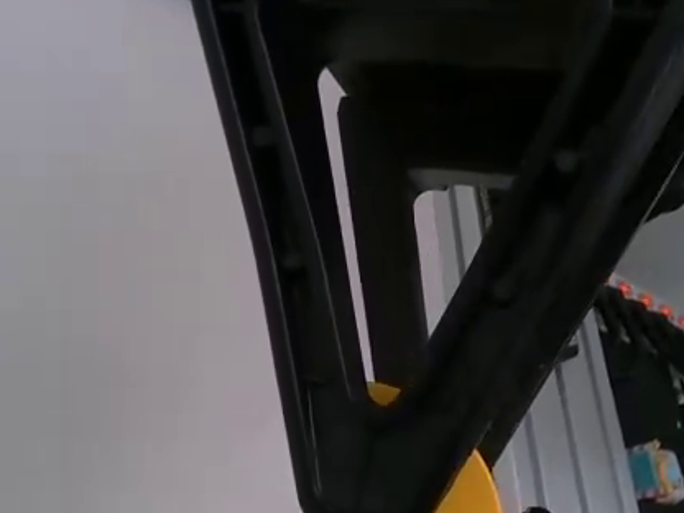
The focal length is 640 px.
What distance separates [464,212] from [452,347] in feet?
1.358

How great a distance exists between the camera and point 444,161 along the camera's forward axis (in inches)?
4.79

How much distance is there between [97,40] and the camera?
37.6 cm

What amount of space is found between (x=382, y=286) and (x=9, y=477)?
0.659 ft

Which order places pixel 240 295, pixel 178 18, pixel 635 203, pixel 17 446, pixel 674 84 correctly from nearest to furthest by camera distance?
pixel 674 84 → pixel 635 203 → pixel 17 446 → pixel 240 295 → pixel 178 18

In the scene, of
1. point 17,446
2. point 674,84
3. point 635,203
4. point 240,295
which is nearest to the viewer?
point 674,84

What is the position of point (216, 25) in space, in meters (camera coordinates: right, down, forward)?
(-0.014, -0.026, 0.077)

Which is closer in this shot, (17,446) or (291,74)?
(291,74)

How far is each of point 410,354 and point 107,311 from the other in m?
0.223

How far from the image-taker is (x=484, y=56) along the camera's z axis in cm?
8.3

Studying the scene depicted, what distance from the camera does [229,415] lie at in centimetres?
31.1

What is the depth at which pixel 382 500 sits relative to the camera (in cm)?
7.1

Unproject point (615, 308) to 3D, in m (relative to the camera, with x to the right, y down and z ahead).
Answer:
(0.265, 0.049, 0.593)

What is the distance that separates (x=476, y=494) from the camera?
71mm

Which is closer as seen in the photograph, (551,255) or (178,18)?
(551,255)

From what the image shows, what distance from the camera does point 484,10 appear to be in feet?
0.244

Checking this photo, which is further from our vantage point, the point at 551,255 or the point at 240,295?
the point at 240,295

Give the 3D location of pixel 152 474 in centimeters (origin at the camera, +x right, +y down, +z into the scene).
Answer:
(-8.0, 9.3, 27.8)

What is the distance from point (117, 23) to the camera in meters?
0.390

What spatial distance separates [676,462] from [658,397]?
0.282ft

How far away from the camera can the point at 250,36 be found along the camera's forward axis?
0.077 metres

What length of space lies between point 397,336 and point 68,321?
0.217 meters

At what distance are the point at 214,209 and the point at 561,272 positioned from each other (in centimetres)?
31.5
